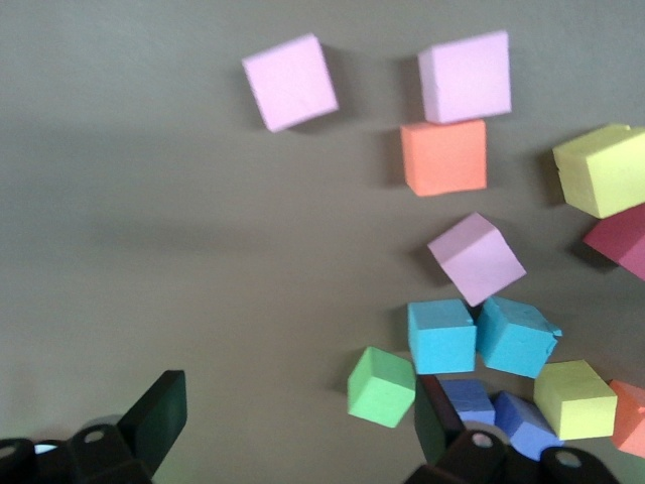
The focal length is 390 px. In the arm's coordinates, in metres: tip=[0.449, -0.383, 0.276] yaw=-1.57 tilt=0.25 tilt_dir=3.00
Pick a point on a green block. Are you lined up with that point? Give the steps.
Green block: pixel (383, 386)
Spot straight below the gripper: (324, 216)
Offset right in the image ≈ 0.064 m
Offset up in the image ≈ -0.187 m
Image right, in the arm's axes = (cos(yaw), sin(yaw)) = (cos(-1.57), sin(-1.57)) = (0.001, -1.000)
Image up, in the arm's axes = (-sin(yaw), cos(yaw)) = (1.000, 0.001)
Move = offset right * image right + offset up * image up = 0.064 * (0.001, -1.000) + (-0.187) * (1.000, 0.001) = (-0.187, -0.064) m
New position = tip + move = (0.449, -0.383) + (-0.187, -0.064) = (0.262, -0.447) m
Length of the move = sqrt((-0.187)^2 + (-0.064)^2) = 0.198 m
Lined up (within 0.02 m)? 0.198 >= 0.02, so no
